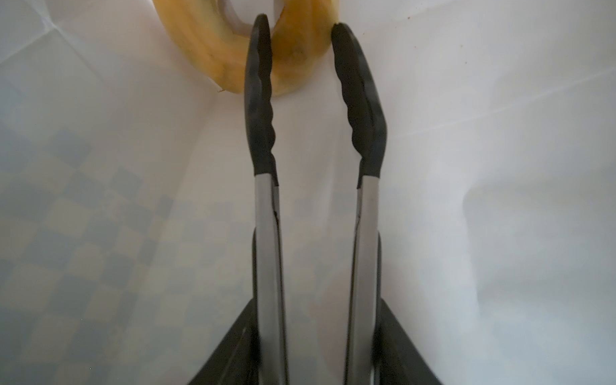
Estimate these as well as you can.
Of pixel (372, 157) and the bagel at (211, 49), the more remote from the camera is the bagel at (211, 49).
The distance between the lens and pixel (476, 189) is 3.6in.
The picture puts pixel (380, 331) at a depth of 2.7in.
As far as I can tell, pixel (350, 357) is 2.6in from the camera.
The camera is separated from pixel (367, 163) by 3.4in.
From the lens, pixel (378, 311) is about 2.8in away.
